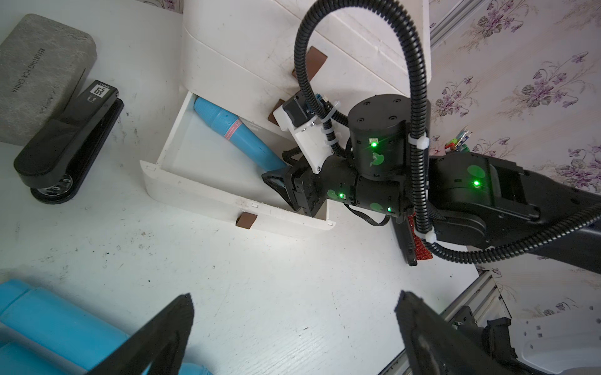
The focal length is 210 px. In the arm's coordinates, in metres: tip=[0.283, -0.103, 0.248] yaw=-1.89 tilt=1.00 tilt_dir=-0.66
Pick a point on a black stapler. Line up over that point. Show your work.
Black stapler: pixel (64, 146)
Where the gripper would land: (214, 297)
Error right in the picture ≈ -0.179 m
Error up in the picture ≈ 0.134 m
Picture right, in the arm's axes = (cos(yaw), sin(yaw)) = (cos(-1.89), sin(-1.89)) = (-0.314, -0.949)
Picture up, in the arm's axes = (-sin(yaw), cos(yaw)) = (0.949, -0.314)
Move = error right * picture right + error up * picture up = -0.179 * (-0.314, -0.949) + 0.134 * (0.949, -0.314) = (0.183, 0.128) m
Goal = tip + move = (0.283, -0.103) + (0.183, 0.128) = (0.466, 0.025) m
Length of the move = sqrt(0.183^2 + 0.128^2) = 0.223 m
Lined up before moving (within 0.02 m)? 0.223 >= 0.02, so no
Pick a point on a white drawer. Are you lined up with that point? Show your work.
White drawer: pixel (195, 191)
Where the gripper would land: (214, 297)
Error right in the picture ≈ -0.049 m
Error up in the picture ≈ 0.105 m
Picture right, in the arm's axes = (cos(yaw), sin(yaw)) = (cos(-1.89), sin(-1.89)) = (-0.314, -0.949)
Picture up, in the arm's axes = (-sin(yaw), cos(yaw)) = (0.949, -0.314)
Move = error right * picture right + error up * picture up = -0.049 * (-0.314, -0.949) + 0.105 * (0.949, -0.314) = (0.115, 0.014) m
Goal = tip + move = (0.283, -0.103) + (0.115, 0.014) = (0.398, -0.089) m
Length of the move = sqrt(0.115^2 + 0.014^2) = 0.116 m
Lined up (within 0.02 m)? 0.116 >= 0.02, so no
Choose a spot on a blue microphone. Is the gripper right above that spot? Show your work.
Blue microphone: pixel (234, 129)
Where the gripper would land: (214, 297)
Error right in the picture ≈ -0.015 m (measured in the arm's xy plane; from this camera angle, the point appears right of the landing spot)
Error up in the picture ≈ 0.215 m
Picture right, in the arm's axes = (cos(yaw), sin(yaw)) = (cos(-1.89), sin(-1.89)) = (-0.314, -0.949)
Picture up, in the arm's axes = (-sin(yaw), cos(yaw)) = (0.949, -0.314)
Move = error right * picture right + error up * picture up = -0.015 * (-0.314, -0.949) + 0.215 * (0.949, -0.314) = (0.209, -0.053) m
Goal = tip + move = (0.283, -0.103) + (0.209, -0.053) = (0.492, -0.156) m
Length of the move = sqrt(0.209^2 + (-0.053)^2) = 0.216 m
Lined up (within 0.02 m)? 0.216 >= 0.02, so no
